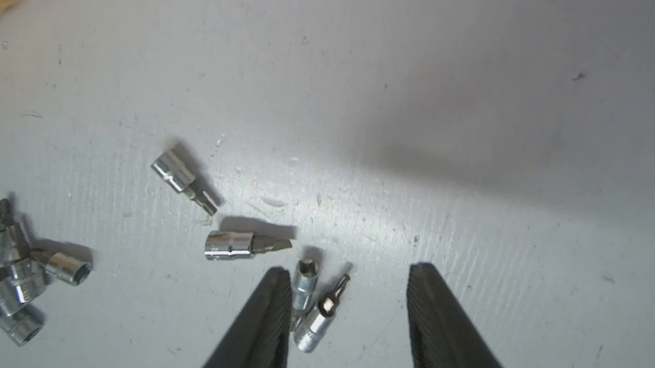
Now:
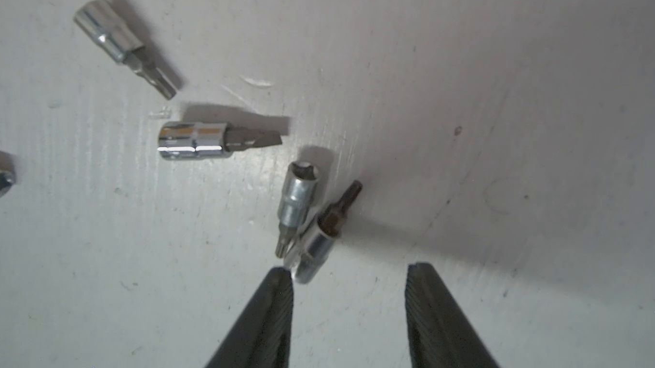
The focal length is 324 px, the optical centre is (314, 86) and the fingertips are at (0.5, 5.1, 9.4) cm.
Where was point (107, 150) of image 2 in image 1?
[163, 247]
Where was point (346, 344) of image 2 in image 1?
out of view
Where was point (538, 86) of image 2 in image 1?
[469, 209]
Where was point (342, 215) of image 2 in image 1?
[336, 300]
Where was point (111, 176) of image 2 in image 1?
[165, 266]
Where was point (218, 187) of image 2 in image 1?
[244, 275]
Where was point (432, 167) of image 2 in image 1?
[400, 264]
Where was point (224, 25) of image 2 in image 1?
[251, 164]
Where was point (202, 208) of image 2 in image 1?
[232, 291]
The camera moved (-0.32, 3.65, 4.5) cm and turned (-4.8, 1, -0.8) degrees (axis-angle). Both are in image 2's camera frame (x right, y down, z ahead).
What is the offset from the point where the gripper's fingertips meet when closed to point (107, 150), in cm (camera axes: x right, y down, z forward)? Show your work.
In image 1: (163, 247)
Lens distortion: small, but non-square pixels can throw off triangulation
Estimated depth ≈ 11.2 cm
Right of the camera = (x - centre x) · depth / focal length = (107 - 314) · 11.2 / 324 = -7.2 cm
Down from the camera = (y - centre y) · depth / focal length = (150 - 86) · 11.2 / 324 = 2.2 cm
From the fingertips = (right, down, depth) - fingertips = (-7.2, 2.2, 11.2) - (0.5, 5.1, 9.4) = (-7.7, -2.9, 1.8) cm
Between the fingers? no
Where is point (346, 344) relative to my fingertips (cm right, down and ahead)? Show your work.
In image 1: out of view, so can't triangulate
Estimated depth ≈ 11.7 cm
Right of the camera ≈ 1.1 cm
Down from the camera ≈ 8.7 cm
From the fingertips = (right, down, depth) - fingertips = (1.1, 8.7, 11.7) - (0.5, 5.1, 9.4) = (0.6, 3.6, 2.3) cm
Between the fingers? no
